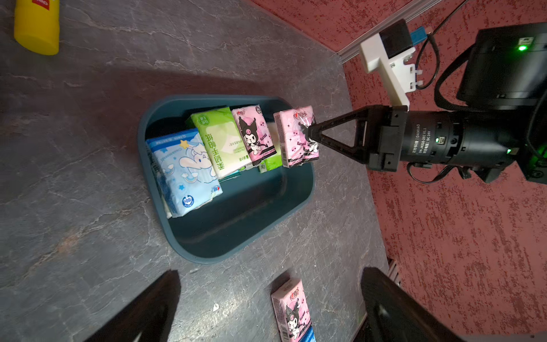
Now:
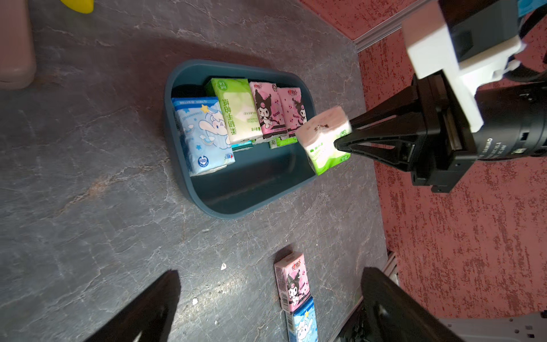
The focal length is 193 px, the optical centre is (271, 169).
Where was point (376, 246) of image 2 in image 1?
[376, 257]
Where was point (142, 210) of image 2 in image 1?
[121, 259]
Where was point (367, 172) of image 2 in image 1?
[361, 181]
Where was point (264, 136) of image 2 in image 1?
[253, 163]
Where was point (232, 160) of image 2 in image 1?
[220, 191]
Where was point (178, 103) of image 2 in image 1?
[154, 144]
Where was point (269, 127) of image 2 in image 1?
[258, 153]
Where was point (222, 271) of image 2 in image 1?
[214, 312]
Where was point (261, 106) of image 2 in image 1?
[247, 133]
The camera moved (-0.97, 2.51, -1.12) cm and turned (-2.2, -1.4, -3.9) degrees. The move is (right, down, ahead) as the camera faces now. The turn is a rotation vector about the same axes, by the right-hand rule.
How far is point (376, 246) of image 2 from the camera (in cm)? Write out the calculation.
In image 1: (376, 257)
Lens distortion: small, but non-square pixels can throw off triangulation
Estimated depth ≈ 61.6 cm
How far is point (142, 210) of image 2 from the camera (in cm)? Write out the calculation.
In image 1: (121, 259)
Lens distortion: small, but non-square pixels can throw off triangulation
Estimated depth ≈ 21.1 cm
